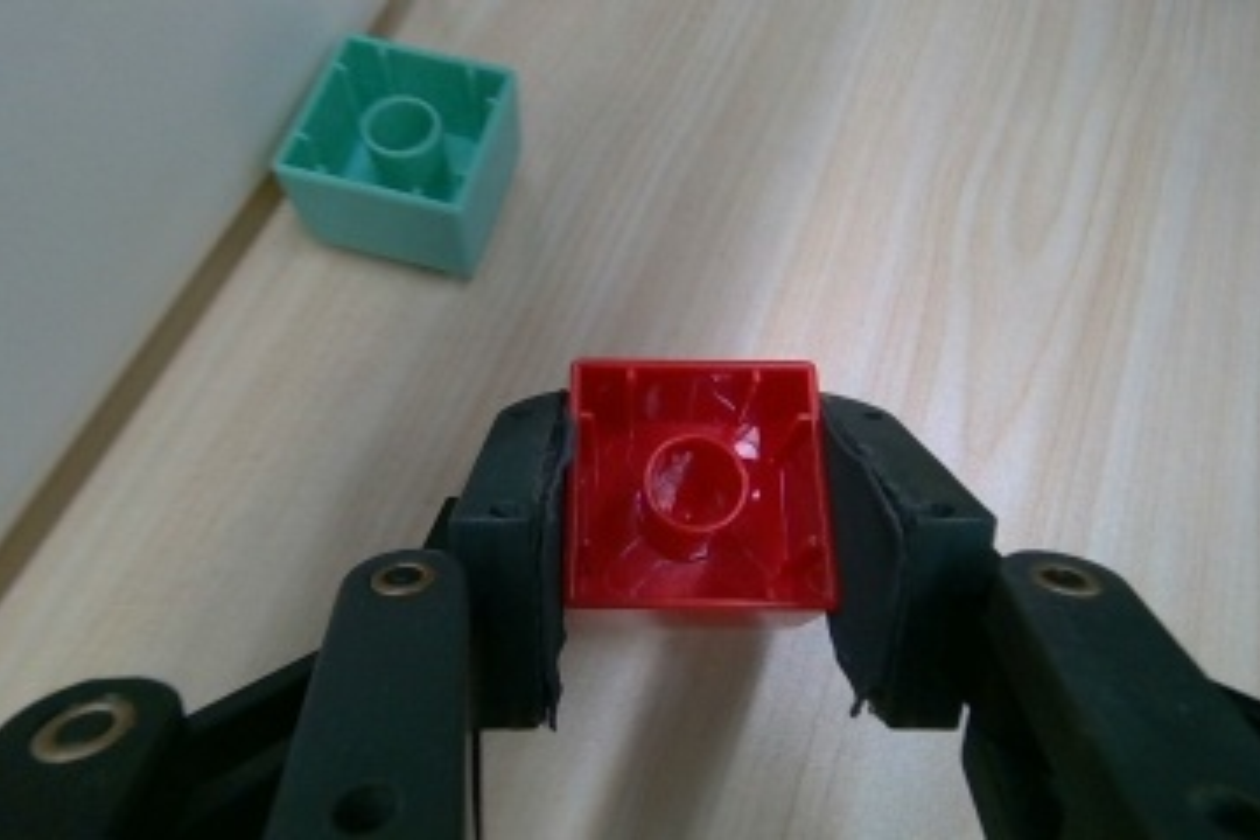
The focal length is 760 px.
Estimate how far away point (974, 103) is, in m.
0.167
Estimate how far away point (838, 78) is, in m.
0.167
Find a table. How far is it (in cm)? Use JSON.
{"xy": [1041, 264], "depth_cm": 15.2}
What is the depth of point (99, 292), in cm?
10.7
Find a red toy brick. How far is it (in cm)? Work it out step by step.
Position in the image: (694, 488)
Edges: (700, 362), (700, 607)
Span in the image = 607 - 362 = 245 px
Real span ~ 2.8 cm
Depth = focal length * real span / span in the image = 760 * 2.8 / 245 = 8.7 cm
